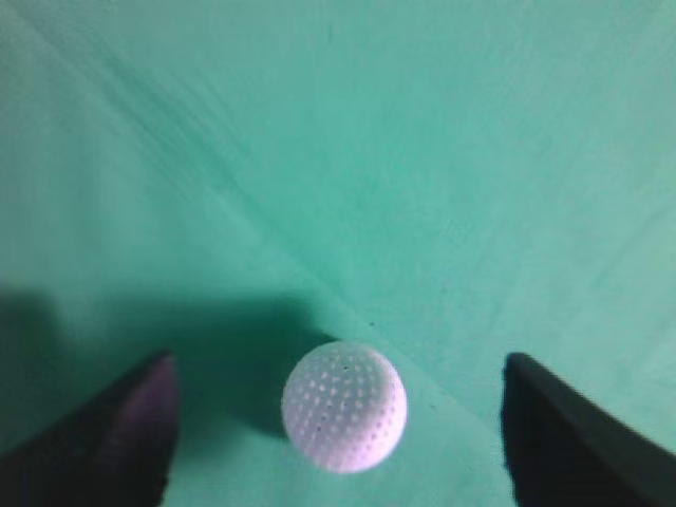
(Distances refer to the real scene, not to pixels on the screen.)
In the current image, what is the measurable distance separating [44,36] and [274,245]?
11.8cm

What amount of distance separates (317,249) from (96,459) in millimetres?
128

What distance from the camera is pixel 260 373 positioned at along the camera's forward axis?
199 mm

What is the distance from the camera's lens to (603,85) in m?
0.187

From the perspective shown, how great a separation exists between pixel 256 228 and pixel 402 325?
67 millimetres

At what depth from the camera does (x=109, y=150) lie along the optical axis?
7.83 inches

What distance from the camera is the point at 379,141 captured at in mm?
193

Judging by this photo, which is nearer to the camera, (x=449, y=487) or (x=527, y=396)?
(x=527, y=396)

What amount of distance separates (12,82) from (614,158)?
227 millimetres

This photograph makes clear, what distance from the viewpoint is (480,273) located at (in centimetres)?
19.3

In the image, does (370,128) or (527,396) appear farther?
(370,128)

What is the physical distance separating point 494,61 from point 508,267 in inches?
2.96

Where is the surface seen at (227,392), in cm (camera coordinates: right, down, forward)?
(-4.3, 6.0, 20.0)

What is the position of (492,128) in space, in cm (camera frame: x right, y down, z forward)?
(5.6, -3.9, 19.0)

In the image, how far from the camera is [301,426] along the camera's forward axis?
0.163 metres

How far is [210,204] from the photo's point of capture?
19.8 cm

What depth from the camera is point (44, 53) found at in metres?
0.199

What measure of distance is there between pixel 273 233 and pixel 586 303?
11.9 cm

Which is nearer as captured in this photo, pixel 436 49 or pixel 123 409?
pixel 123 409

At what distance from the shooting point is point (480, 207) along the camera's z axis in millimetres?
192

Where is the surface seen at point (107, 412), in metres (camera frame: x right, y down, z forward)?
(-0.038, 0.029, 0.086)
